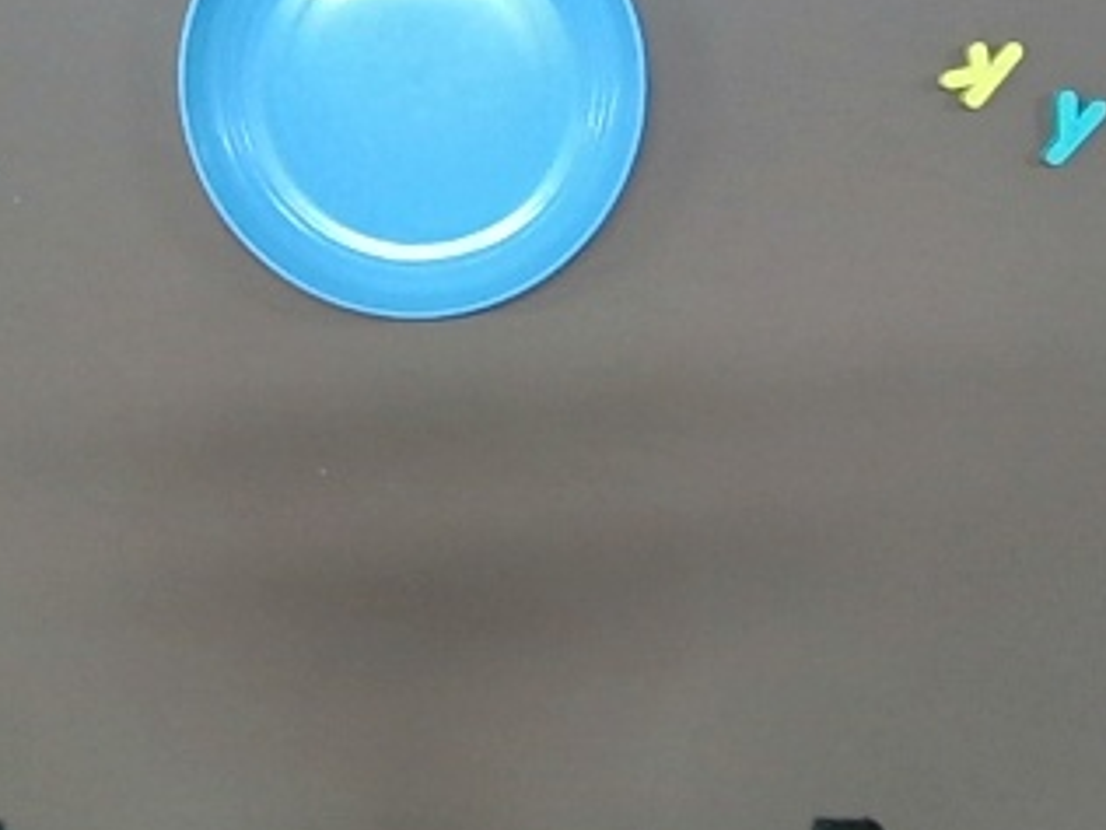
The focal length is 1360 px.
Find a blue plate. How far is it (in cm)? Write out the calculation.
Position in the image: (414, 85)
Edge pixels: (176, 82), (649, 82)
Size in pixels = 649 − 176 = 473 px
Real size ≈ 20.0 cm
Depth = focal length × real size ÷ size in pixels = 1360 × 20.0 ÷ 473 = 57.5 cm
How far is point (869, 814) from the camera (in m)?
0.674
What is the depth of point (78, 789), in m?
0.669
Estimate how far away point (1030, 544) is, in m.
0.645
